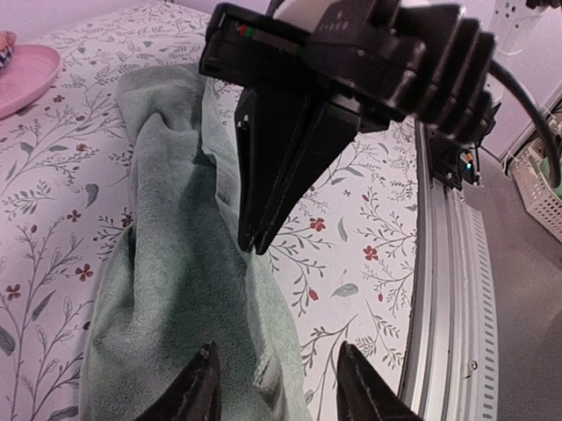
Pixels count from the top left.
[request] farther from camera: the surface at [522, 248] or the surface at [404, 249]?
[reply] The surface at [522, 248]
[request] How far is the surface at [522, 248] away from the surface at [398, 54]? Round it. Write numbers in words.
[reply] Twenty-three inches
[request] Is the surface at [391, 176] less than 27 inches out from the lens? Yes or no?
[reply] Yes
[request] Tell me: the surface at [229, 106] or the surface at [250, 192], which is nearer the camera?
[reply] The surface at [250, 192]
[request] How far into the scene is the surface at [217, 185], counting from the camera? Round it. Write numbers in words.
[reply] Ten inches
